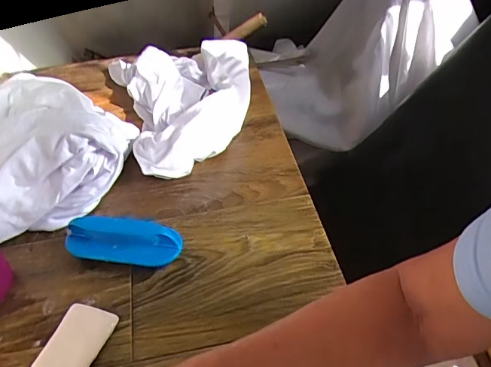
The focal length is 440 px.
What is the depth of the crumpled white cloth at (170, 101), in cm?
69.3
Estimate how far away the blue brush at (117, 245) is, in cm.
47.5
